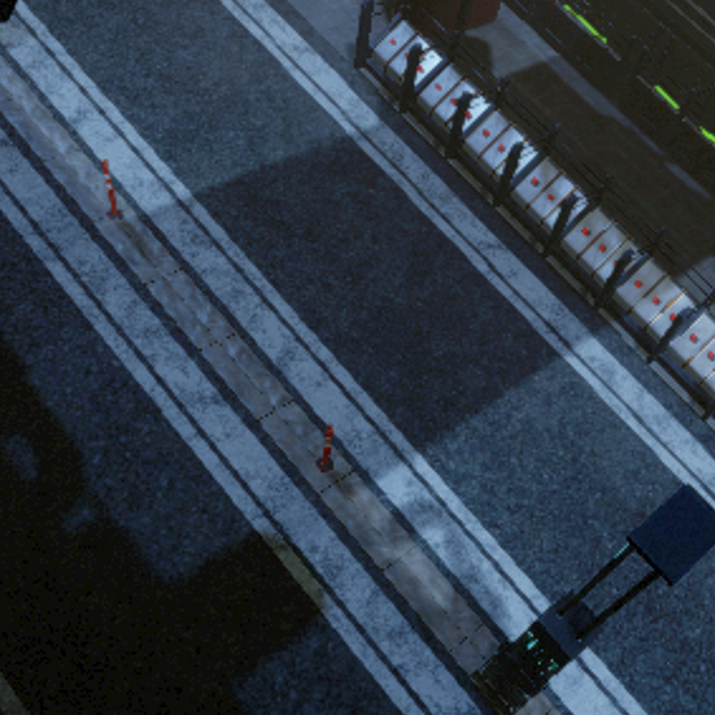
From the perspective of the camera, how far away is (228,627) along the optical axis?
359 inches

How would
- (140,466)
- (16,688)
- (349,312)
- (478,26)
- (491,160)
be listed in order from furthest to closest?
(478,26) → (491,160) → (349,312) → (140,466) → (16,688)

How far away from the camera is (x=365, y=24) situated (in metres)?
13.9

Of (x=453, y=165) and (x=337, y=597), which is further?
(x=453, y=165)

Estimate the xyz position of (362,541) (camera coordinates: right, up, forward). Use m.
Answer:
(0.10, -2.25, 9.78)

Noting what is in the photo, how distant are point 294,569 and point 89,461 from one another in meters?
2.68

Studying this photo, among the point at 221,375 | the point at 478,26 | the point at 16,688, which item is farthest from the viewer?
the point at 478,26

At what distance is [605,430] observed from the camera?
435 inches

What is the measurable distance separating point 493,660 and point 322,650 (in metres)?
1.98

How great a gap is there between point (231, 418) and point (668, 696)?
641cm

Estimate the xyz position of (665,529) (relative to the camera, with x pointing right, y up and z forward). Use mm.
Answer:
(1642, -920, 4036)

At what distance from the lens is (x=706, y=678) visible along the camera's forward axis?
9136 mm

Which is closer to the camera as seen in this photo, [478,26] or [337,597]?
[337,597]

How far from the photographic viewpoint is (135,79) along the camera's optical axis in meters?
13.8

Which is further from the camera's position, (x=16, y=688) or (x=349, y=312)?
(x=349, y=312)

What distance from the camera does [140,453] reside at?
10.2 metres

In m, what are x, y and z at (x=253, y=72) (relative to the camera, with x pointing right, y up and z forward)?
(-1.54, 4.59, 14.28)

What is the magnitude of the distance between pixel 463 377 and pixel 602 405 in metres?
2.08

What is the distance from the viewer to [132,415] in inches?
413

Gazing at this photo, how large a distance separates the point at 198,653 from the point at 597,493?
5313 millimetres

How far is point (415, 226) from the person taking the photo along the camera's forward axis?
12810mm

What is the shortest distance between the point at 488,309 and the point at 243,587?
535 cm

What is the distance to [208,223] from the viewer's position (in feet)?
40.5
